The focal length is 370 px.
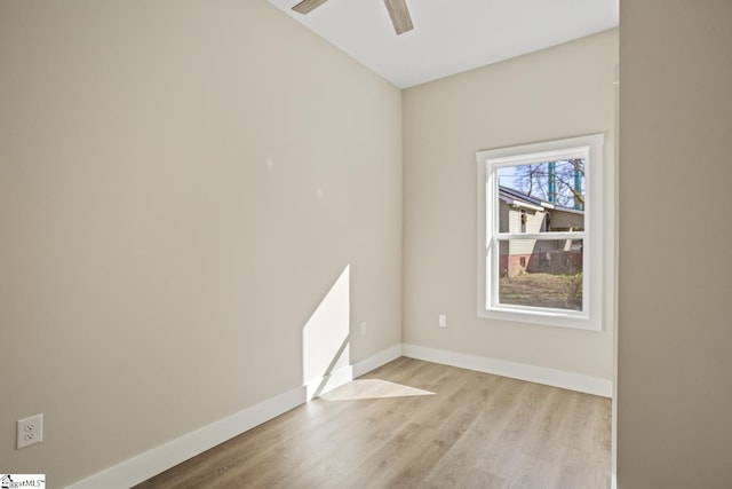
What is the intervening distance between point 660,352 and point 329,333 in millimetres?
2436

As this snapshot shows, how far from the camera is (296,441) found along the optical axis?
2.34 m

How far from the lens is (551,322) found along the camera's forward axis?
328cm

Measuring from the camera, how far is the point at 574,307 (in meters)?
3.27

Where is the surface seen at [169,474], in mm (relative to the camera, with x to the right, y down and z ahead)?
(-1052, 1233, 2002)

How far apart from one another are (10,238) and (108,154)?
1.80ft

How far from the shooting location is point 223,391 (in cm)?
236

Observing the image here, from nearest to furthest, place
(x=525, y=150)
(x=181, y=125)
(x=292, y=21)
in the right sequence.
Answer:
(x=181, y=125) < (x=292, y=21) < (x=525, y=150)

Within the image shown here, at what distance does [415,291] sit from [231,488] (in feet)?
8.58

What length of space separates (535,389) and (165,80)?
11.5 feet

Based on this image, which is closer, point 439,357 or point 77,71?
point 77,71

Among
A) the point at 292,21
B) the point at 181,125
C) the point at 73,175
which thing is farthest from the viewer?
the point at 292,21

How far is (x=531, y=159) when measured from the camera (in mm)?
3438

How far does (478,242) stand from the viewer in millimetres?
3650

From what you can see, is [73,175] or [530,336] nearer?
[73,175]

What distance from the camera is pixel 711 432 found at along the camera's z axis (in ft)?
3.47

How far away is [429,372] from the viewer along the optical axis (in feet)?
11.8

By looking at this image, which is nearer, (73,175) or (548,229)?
(73,175)

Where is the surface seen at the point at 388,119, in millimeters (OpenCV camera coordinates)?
(236, -1321, 3955)

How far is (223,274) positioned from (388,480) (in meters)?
1.52

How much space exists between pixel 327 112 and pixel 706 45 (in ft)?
8.31

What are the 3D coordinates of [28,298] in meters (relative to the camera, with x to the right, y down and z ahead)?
(-1.44, 0.23, 1.59)

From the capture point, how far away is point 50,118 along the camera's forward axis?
64.9 inches
